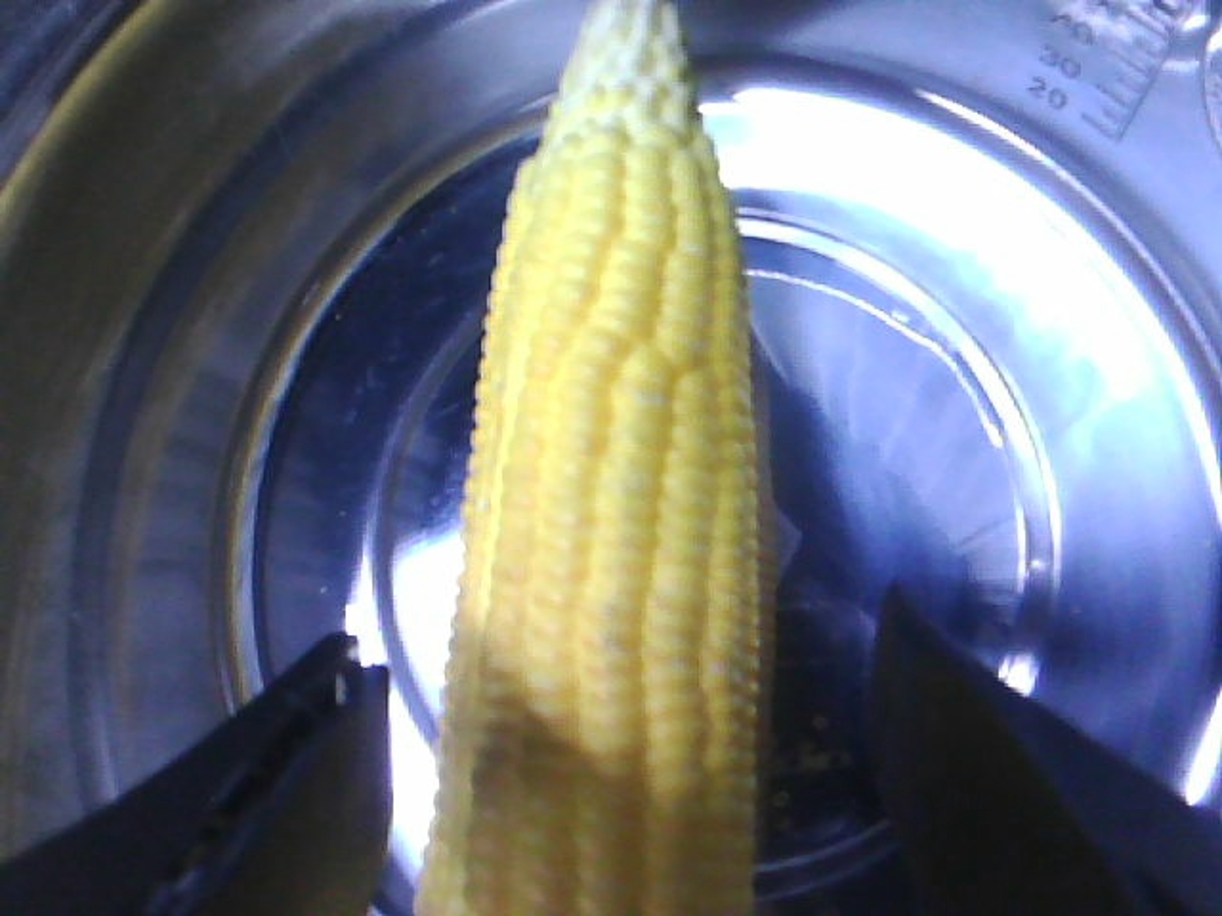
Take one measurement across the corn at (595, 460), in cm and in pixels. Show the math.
Actual span ≈ 3.7 cm
Endpoints: (474, 454), (754, 469)
Span in pixels = √((754 - 474)² + (469 - 454)²) = 280 px
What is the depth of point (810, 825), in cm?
15.9
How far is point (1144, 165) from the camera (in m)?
0.15
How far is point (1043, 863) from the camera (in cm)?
7.4
